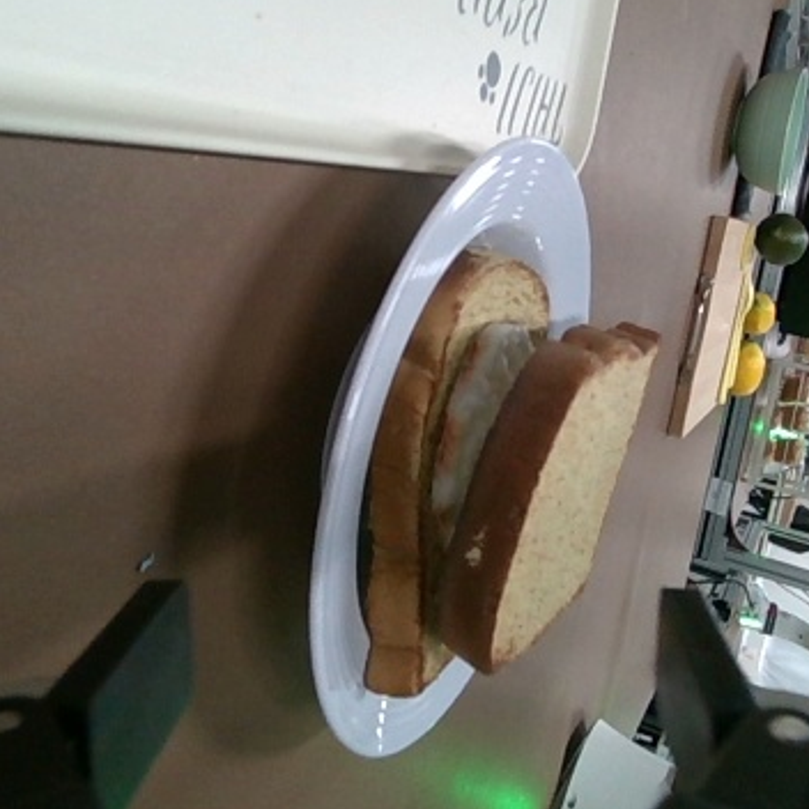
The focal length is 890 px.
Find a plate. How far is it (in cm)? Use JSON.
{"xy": [515, 203], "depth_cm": 31.0}
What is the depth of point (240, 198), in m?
0.219
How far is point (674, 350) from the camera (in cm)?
86.7
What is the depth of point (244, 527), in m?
0.249
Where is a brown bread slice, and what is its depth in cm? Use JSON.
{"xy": [522, 552], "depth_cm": 25.2}
